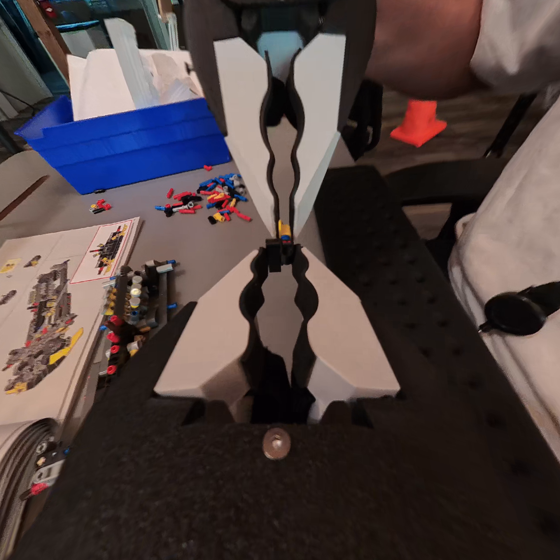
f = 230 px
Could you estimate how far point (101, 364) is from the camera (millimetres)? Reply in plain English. The depth is 197 millimetres.
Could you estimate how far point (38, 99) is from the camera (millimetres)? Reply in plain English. The depth is 3989 millimetres.
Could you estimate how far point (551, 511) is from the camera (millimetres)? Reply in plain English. The depth is 115 millimetres.
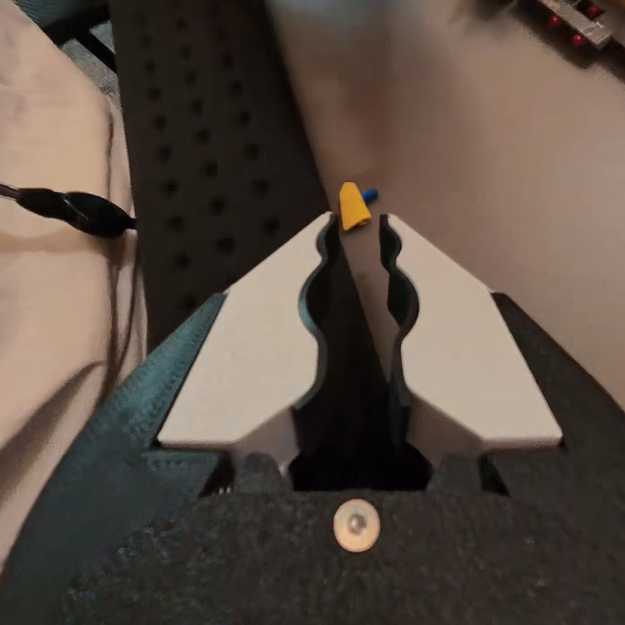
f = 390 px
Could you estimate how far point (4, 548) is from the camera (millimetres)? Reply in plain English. The depth is 211 millimetres.
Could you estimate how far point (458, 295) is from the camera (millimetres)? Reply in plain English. The depth is 90 millimetres.
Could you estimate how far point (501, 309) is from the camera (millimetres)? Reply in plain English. The depth is 85 millimetres.
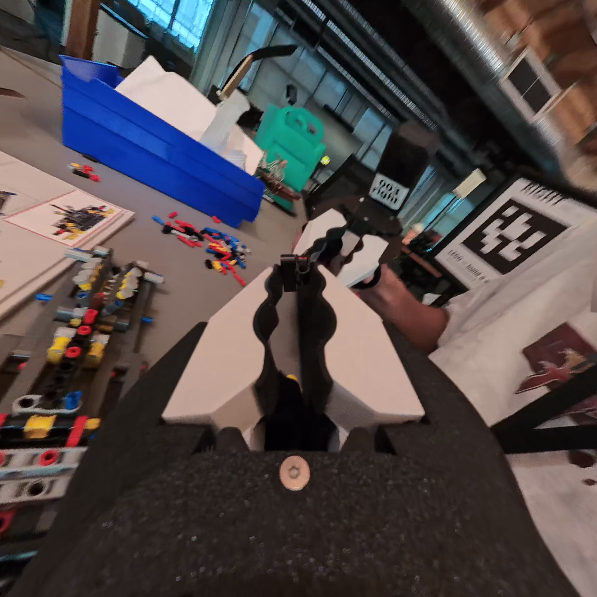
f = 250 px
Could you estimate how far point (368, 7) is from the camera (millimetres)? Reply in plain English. The depth is 3785 millimetres.
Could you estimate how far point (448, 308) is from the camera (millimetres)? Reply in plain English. The depth is 427 millimetres.
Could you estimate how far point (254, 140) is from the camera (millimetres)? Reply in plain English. The depth is 1313 millimetres.
